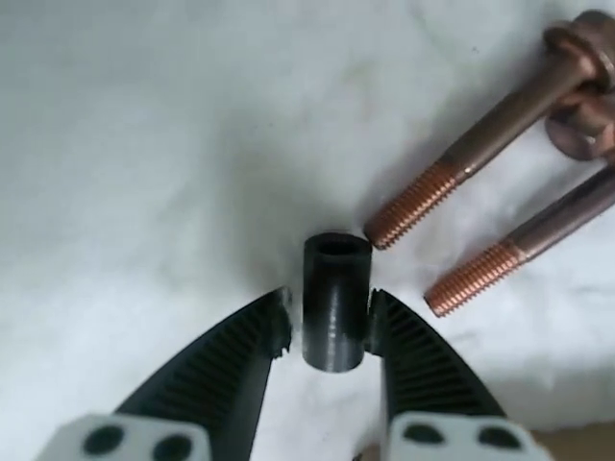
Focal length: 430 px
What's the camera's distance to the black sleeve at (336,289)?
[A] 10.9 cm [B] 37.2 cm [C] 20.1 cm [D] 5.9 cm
[A] 10.9 cm

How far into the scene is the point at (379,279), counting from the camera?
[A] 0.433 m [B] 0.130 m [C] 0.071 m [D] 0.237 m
[B] 0.130 m

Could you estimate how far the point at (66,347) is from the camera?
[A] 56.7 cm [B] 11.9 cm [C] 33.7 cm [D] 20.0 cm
[B] 11.9 cm

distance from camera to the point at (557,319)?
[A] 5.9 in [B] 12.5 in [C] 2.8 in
[A] 5.9 in

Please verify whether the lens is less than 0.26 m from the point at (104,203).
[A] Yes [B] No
[A] Yes

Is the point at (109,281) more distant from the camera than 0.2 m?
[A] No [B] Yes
[A] No

